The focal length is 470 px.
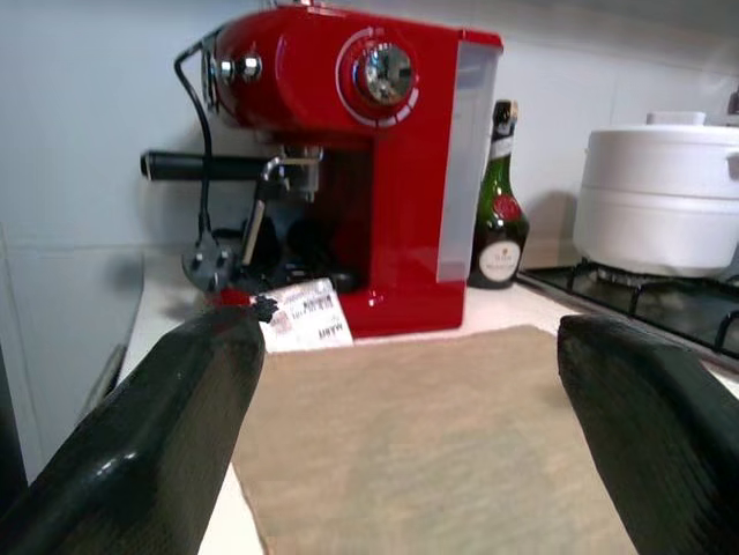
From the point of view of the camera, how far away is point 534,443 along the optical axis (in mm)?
283

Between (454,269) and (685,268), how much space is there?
297mm

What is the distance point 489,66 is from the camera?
0.411 metres

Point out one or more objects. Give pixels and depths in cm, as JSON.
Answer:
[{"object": "green bottle", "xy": [499, 208], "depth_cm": 58.9}]

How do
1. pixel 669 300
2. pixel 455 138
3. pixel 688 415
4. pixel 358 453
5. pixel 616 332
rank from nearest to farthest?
pixel 688 415 → pixel 616 332 → pixel 358 453 → pixel 455 138 → pixel 669 300

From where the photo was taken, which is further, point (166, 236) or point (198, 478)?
point (166, 236)

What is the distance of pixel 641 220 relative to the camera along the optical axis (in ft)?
1.773

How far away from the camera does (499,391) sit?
34.6 centimetres

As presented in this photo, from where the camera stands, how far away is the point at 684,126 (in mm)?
514

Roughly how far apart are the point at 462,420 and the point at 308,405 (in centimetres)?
10.1

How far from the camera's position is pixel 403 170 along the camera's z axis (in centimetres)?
40.2

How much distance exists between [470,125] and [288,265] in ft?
0.756

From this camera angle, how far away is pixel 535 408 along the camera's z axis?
1.062ft

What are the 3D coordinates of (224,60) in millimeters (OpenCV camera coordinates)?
(-113, -166, 359)

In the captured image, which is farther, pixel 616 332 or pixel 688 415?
pixel 616 332

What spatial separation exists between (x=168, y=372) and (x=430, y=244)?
37.8 cm

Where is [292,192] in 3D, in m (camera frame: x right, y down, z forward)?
(-0.077, -0.083, 0.457)

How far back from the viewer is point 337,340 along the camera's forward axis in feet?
1.312
